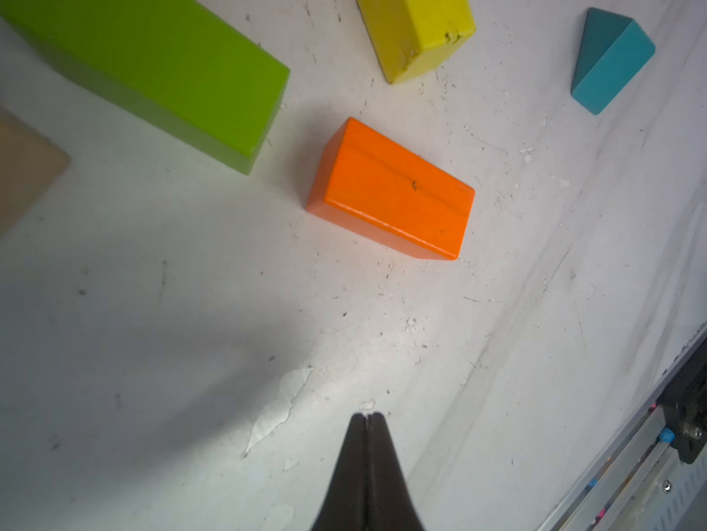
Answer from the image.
the point at <533, 270> z distance from camera	0.178m
farther from camera (the point at <43, 242> vs the point at <420, 384>)	the point at <420, 384>
the point at <345, 303> range from camera	0.136m
the point at <551, 263> depth from viewpoint	0.183m
spatial distance the point at <420, 384> to the point at <520, 293>	0.081m
true distance the point at <646, 444> to the point at <533, 270>	0.206m
